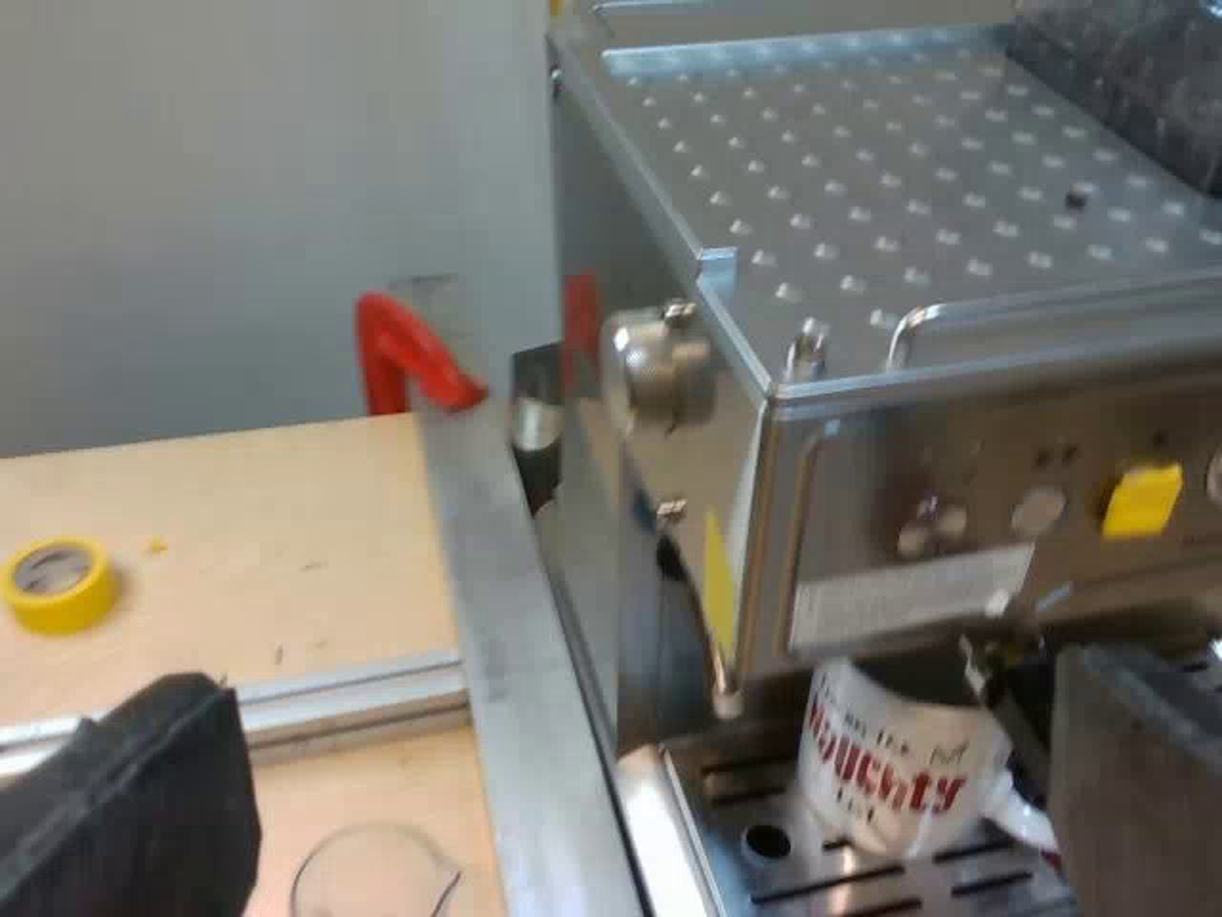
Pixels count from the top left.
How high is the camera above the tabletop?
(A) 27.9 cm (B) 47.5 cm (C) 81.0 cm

B

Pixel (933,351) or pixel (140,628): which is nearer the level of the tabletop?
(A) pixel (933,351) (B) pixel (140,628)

B

